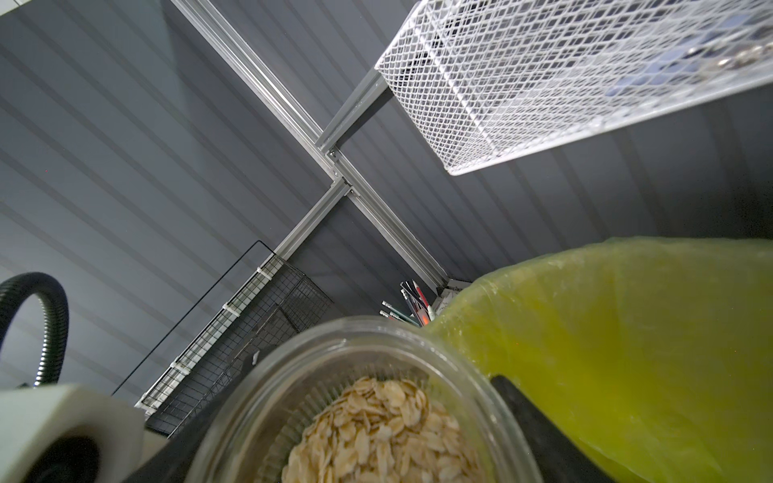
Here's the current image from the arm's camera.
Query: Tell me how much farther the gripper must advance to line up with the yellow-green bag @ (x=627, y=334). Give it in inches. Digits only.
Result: 2.5
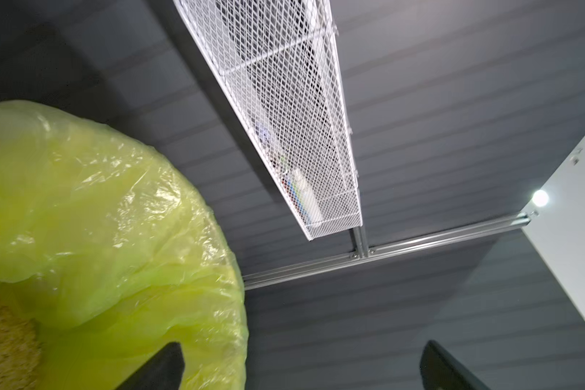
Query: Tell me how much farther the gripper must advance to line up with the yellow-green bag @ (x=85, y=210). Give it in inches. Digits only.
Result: 4.7
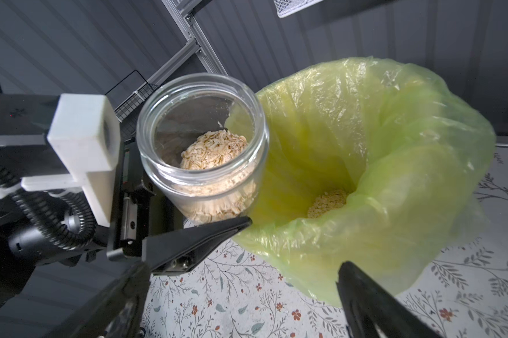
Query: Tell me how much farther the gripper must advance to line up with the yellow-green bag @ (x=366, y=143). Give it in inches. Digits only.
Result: 8.6
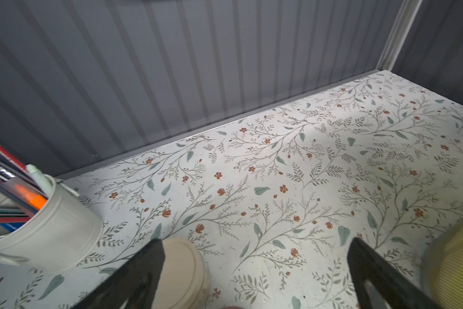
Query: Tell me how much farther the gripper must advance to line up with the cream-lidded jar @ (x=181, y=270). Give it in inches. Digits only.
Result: 2.9
